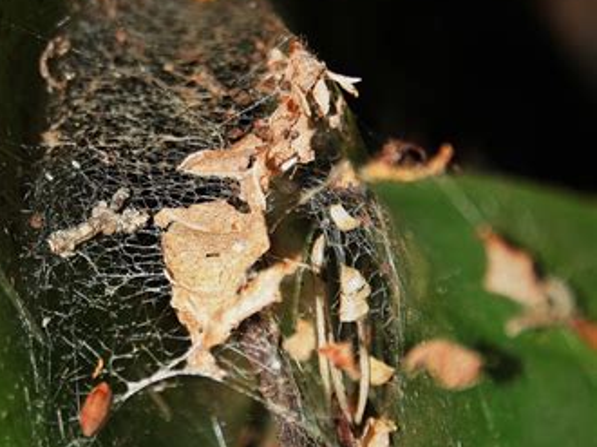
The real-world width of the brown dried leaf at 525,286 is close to 0.009 m.
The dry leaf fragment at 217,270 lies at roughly 0.268 m from the camera.
